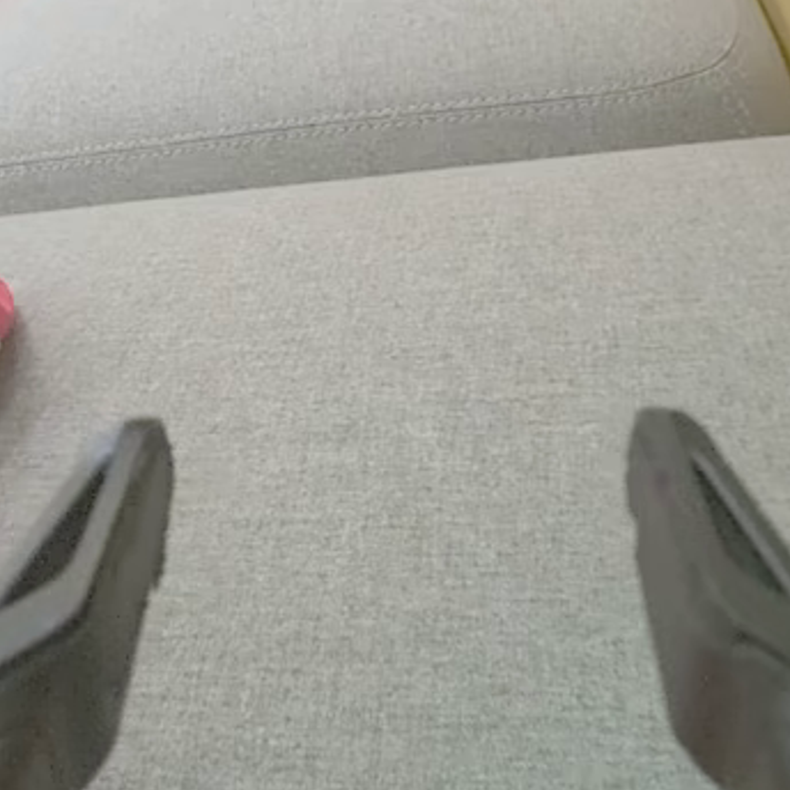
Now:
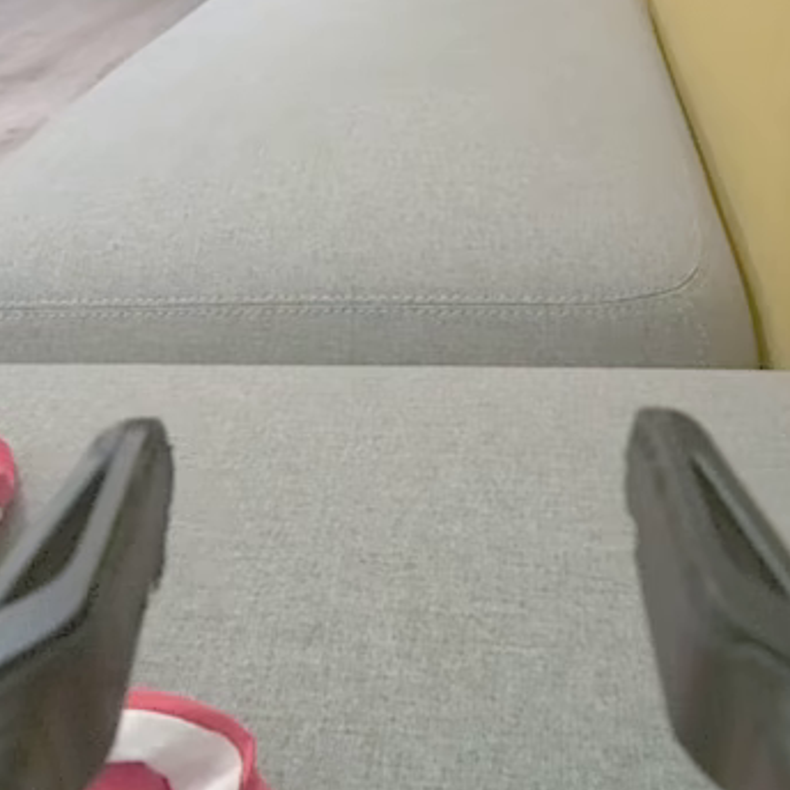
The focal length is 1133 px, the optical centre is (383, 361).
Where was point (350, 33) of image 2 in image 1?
out of view
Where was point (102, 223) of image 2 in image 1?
[96, 66]
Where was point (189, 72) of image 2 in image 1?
out of view
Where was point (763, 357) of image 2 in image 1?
out of view
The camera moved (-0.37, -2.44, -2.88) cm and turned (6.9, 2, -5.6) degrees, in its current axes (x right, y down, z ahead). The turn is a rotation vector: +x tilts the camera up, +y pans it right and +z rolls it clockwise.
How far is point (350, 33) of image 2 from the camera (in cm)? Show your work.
Match in image 1: out of view, so can't triangulate
Depth by eye ≈ 107.5 cm
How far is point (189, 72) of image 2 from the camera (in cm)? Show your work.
Match in image 1: out of view, so can't triangulate
Depth by eye ≈ 100.6 cm
